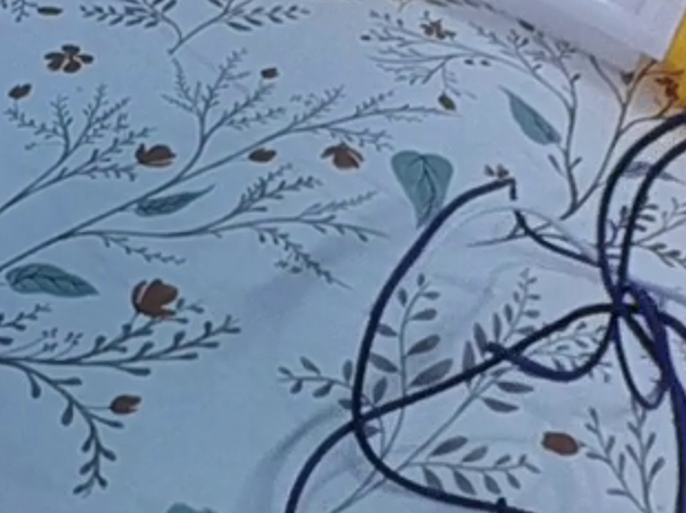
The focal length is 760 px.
Kindly provide the distance between pixel (198, 412) and pixel (669, 438). [m] Reply in plain English.
Answer:
Best guess: 0.116 metres.
What's the length of the vector from pixel (450, 109) to pixel (74, 509) (m)? Reply in plain English.
Answer:
Approximately 0.178 metres.
How far are pixel (372, 297) and pixel (658, 449) from each other (m)? Reply in plain English.
Answer:
approx 0.082 metres
